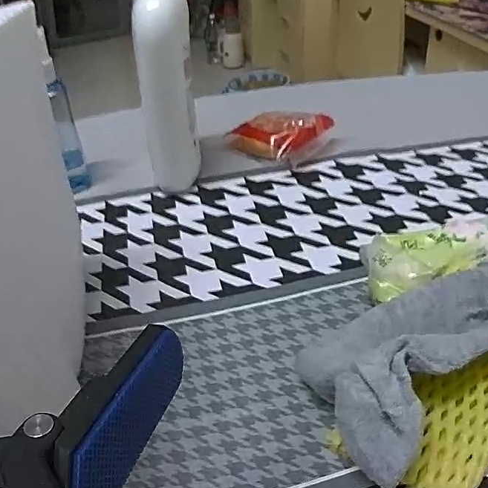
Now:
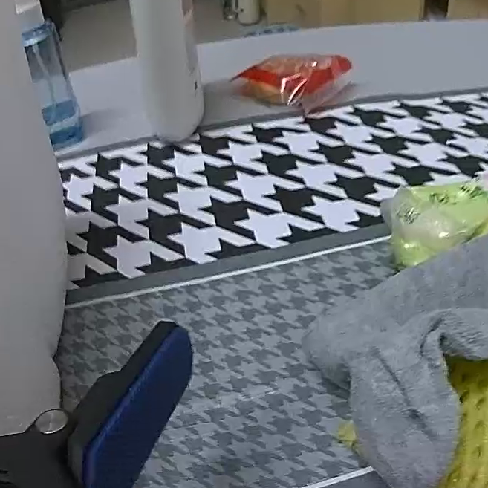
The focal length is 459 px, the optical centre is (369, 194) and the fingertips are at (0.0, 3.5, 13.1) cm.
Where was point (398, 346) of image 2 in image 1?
[373, 363]
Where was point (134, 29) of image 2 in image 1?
[140, 90]
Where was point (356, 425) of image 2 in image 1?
[340, 430]
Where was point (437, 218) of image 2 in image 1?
[406, 261]
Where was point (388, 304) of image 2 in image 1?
[366, 333]
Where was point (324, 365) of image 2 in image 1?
[314, 383]
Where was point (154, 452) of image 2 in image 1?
[168, 457]
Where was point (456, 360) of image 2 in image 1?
[420, 376]
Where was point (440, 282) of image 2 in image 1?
[409, 314]
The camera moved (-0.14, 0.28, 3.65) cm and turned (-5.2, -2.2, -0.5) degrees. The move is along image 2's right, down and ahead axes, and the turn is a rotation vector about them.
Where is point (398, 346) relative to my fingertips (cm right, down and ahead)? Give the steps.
In image 1: (373, 363)
Lens distortion: too large to triangulate
Estimated depth ≈ 12.5 cm
Right of the camera ≈ 0.8 cm
Down from the camera ≈ 4.3 cm
Offset = (right, down, depth) - fingertips = (0.8, 4.3, 12.5) - (0.0, 3.5, 13.1) = (0.8, 0.8, -0.6) cm
Between the fingers? yes
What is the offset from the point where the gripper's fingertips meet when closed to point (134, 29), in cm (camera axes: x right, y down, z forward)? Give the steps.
In image 1: (140, 90)
Lens distortion: too large to triangulate
Estimated depth ≈ 22.7 cm
Right of the camera ≈ -13.5 cm
Down from the camera ≈ -9.5 cm
Offset = (right, down, depth) - fingertips = (-13.5, -9.5, 22.7) - (0.0, 3.5, 13.1) = (-13.5, -13.0, 9.6) cm
Between the fingers? no
